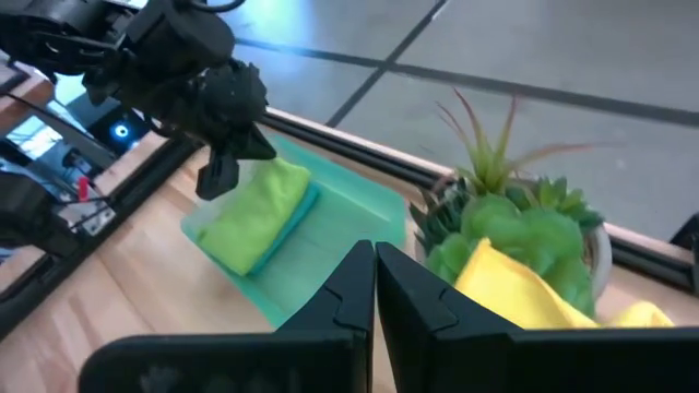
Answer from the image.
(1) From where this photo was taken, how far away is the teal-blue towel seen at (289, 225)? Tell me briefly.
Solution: 49.1 cm.
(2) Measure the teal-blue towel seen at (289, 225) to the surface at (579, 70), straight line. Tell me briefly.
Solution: About 173.5 cm, straight-line.
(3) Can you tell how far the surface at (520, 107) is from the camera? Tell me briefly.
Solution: Close to 161.2 cm.
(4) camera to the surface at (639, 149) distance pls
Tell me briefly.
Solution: 131.8 cm.
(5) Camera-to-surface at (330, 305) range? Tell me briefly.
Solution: 6.6 cm or so.
